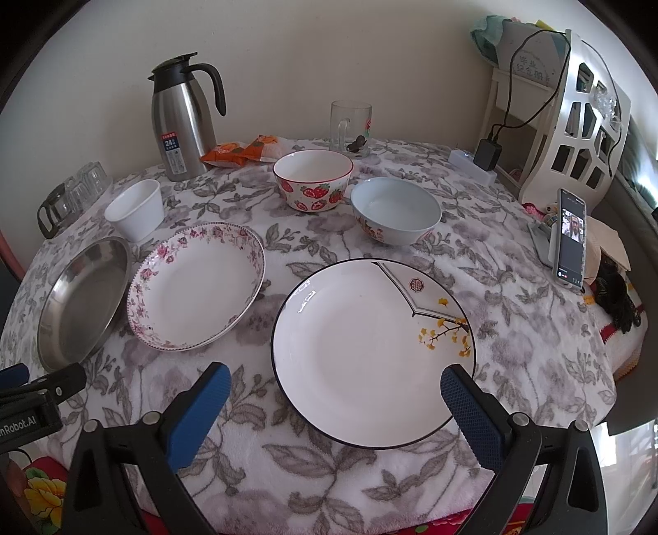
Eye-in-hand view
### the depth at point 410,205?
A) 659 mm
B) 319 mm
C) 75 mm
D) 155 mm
B

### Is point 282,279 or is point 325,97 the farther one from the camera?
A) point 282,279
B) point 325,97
B

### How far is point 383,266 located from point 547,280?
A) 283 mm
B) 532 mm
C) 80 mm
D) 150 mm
A

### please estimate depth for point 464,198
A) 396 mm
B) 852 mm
A

